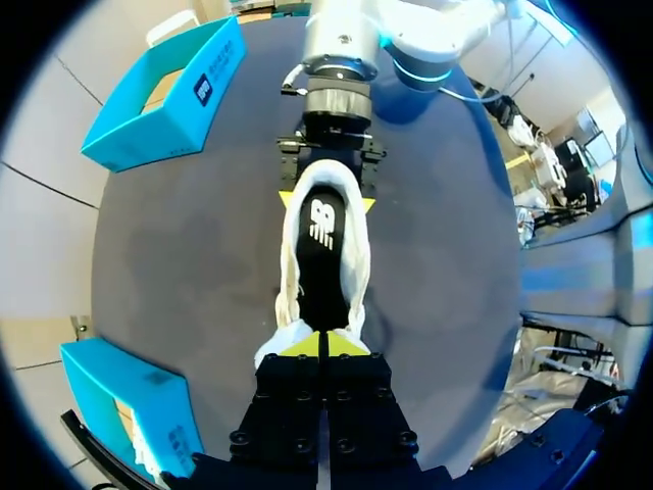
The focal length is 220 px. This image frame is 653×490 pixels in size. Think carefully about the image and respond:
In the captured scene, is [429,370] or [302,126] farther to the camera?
[302,126]

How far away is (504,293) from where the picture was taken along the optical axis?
0.302m

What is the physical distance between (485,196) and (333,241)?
32.1 cm

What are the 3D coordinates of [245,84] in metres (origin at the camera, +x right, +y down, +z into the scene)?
(-0.175, -0.367, 0.349)

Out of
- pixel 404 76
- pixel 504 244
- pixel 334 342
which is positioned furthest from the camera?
pixel 504 244

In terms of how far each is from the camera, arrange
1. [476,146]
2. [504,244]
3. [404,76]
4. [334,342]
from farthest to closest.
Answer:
[476,146], [504,244], [404,76], [334,342]

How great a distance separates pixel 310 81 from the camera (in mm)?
179

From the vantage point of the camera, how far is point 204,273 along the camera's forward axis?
0.971ft

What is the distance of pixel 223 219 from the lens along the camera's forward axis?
1.009 ft

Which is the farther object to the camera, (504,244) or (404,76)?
(504,244)

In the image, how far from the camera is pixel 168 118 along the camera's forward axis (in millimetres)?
213

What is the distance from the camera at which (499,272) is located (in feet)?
1.006

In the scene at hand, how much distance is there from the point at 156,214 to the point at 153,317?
0.188 metres

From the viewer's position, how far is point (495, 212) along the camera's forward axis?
0.321m

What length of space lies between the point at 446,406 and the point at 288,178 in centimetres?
46.4

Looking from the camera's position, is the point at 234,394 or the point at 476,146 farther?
the point at 476,146

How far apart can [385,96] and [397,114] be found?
5.6cm

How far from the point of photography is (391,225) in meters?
0.312

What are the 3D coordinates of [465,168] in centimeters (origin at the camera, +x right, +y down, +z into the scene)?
(27.3, -15.7, 33.1)

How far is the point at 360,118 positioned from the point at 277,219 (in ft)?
0.626

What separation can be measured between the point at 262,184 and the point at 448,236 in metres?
0.310

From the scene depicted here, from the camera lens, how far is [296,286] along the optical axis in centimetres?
20.5

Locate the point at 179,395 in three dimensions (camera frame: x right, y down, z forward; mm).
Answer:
(-245, 244, 238)
